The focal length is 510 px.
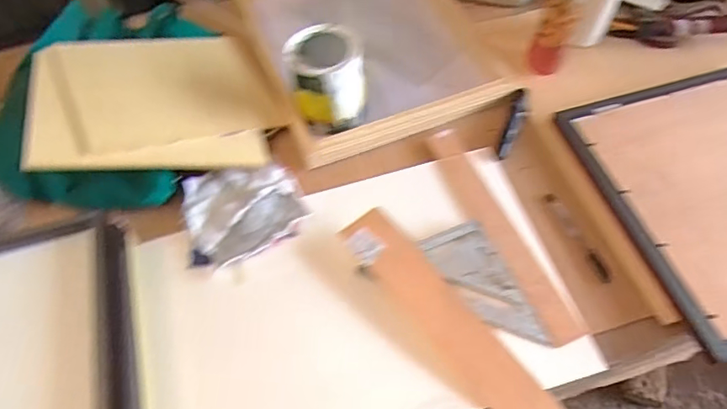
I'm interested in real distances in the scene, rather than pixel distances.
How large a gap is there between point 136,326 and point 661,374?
124.1 centimetres

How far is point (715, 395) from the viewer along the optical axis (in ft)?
4.20

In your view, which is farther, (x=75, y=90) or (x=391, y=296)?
(x=75, y=90)

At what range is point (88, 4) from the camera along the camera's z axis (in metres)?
1.34

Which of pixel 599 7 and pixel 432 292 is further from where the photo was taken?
pixel 599 7

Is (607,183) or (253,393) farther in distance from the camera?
(607,183)

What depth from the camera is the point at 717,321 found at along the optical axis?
23.36 inches

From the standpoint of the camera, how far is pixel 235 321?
669 millimetres

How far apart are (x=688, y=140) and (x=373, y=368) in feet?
1.78

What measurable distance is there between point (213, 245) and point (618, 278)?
1.775 feet

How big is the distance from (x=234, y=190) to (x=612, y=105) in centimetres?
58.5

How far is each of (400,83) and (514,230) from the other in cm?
32.5

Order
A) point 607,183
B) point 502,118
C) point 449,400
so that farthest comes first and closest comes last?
point 502,118 → point 607,183 → point 449,400

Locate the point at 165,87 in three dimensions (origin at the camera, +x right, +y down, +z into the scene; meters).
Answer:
(-0.315, -0.186, 0.814)

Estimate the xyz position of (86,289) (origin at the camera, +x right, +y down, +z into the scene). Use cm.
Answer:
(-33.3, 10.3, 61.7)

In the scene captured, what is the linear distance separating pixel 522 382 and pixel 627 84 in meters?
0.51

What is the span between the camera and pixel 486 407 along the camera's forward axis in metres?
0.59

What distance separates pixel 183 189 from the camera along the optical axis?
76.5cm

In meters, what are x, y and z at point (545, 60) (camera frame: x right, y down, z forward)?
(0.299, -0.237, 0.842)

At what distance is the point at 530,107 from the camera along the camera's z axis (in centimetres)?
80.3

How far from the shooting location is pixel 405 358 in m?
0.63

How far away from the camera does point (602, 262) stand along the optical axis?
666 millimetres

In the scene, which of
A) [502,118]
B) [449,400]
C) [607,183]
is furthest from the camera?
[502,118]
